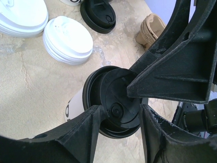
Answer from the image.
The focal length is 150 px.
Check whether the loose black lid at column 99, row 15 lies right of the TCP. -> no
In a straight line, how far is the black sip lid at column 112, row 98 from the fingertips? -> 0.6 in
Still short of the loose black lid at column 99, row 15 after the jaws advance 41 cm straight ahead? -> no
